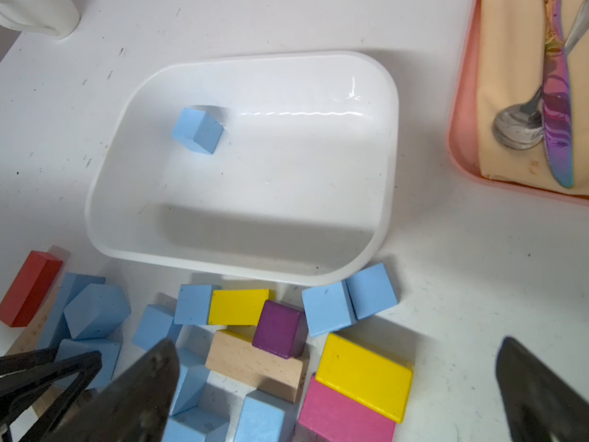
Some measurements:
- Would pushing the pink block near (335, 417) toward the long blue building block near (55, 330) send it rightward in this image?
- No
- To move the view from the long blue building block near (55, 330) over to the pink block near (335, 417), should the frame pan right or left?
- Right
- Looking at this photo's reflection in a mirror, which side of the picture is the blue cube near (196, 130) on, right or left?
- Right
